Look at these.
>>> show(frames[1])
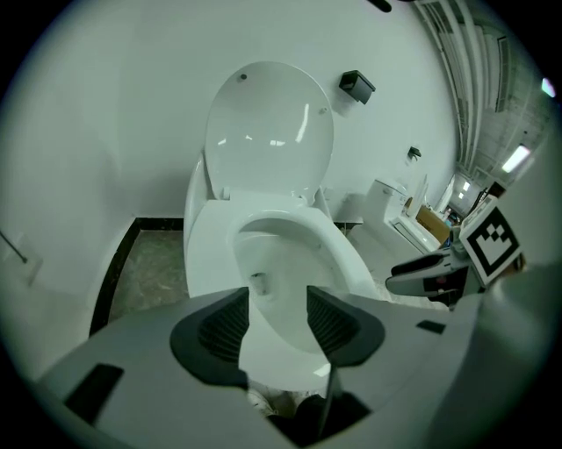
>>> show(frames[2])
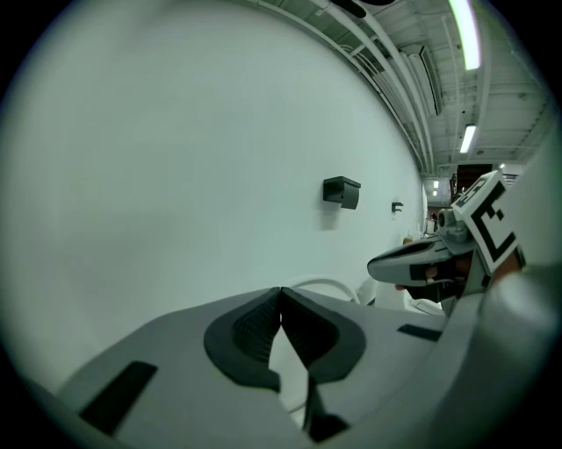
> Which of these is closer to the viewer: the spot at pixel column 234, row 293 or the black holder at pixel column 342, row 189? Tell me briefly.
The spot at pixel column 234, row 293 is closer.
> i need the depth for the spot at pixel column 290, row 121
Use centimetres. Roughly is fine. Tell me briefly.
I'd estimate 47 cm.
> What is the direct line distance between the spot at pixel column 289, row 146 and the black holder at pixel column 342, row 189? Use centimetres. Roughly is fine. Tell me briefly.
roughly 28 cm
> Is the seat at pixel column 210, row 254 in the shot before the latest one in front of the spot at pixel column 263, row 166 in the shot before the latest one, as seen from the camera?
yes
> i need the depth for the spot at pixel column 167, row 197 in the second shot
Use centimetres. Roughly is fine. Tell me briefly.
Somewhere near 30 cm.
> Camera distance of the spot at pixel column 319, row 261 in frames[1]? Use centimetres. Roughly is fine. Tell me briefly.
Its depth is about 38 cm.
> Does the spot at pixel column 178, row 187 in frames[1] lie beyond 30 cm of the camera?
yes
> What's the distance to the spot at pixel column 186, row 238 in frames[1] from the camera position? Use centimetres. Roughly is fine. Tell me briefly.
21 cm.
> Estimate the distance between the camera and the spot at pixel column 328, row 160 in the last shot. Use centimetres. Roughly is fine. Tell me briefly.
I'd say 59 cm.
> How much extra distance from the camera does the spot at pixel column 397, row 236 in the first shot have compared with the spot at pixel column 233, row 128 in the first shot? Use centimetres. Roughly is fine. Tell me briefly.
It's 40 cm farther away.
